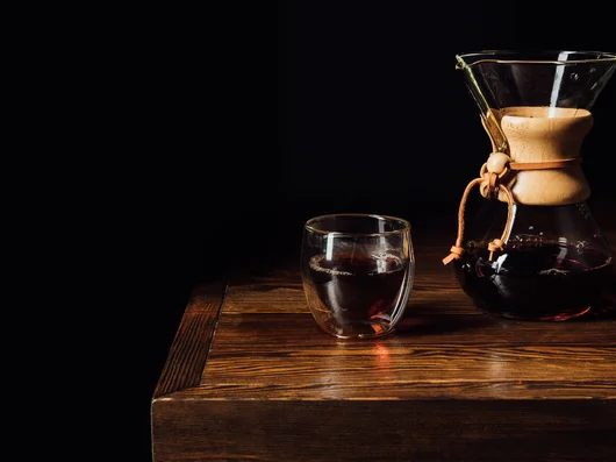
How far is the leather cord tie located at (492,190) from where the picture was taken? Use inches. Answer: Looks like 49.0 inches.
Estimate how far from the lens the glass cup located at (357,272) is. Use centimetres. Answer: Around 119.3 centimetres.
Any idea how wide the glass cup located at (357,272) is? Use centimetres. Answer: Maybe 8.7 centimetres.
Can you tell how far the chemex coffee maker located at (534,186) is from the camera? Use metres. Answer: It's roughly 1.232 metres from the lens.
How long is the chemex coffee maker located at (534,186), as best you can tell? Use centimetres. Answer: 21.4 centimetres end to end.
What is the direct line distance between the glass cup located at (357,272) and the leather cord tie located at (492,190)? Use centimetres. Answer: roughly 13.8 centimetres
